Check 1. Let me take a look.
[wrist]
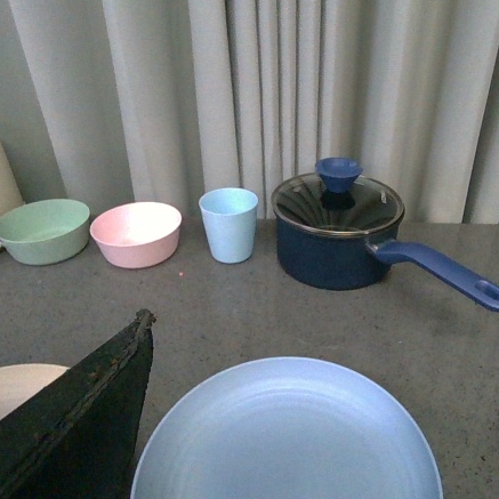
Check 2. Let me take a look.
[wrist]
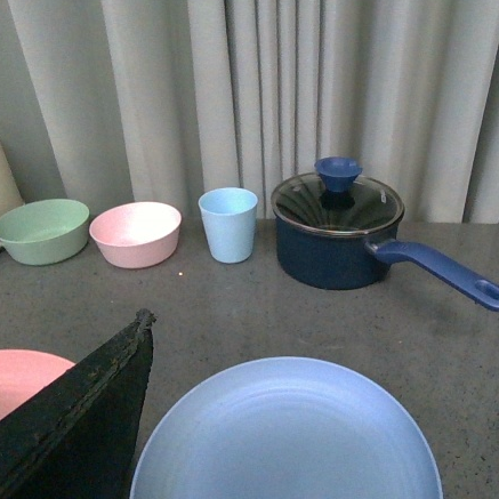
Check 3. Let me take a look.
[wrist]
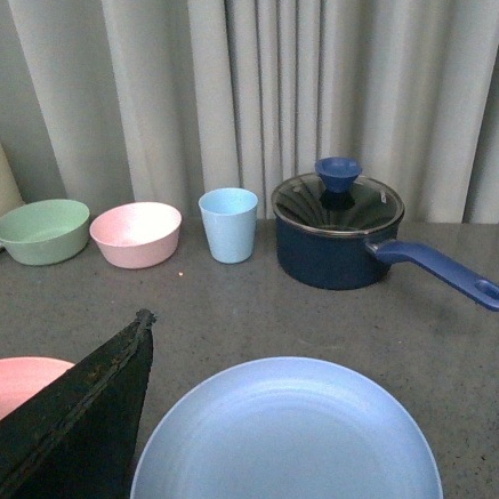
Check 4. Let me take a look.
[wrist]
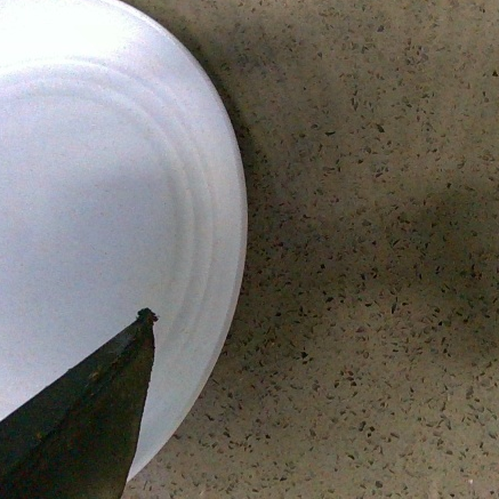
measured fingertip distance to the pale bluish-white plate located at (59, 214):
144 mm
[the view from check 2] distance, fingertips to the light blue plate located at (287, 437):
326 mm
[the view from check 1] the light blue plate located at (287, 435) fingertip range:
327 mm
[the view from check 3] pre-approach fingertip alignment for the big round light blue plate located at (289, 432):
left by 18 mm and down by 278 mm
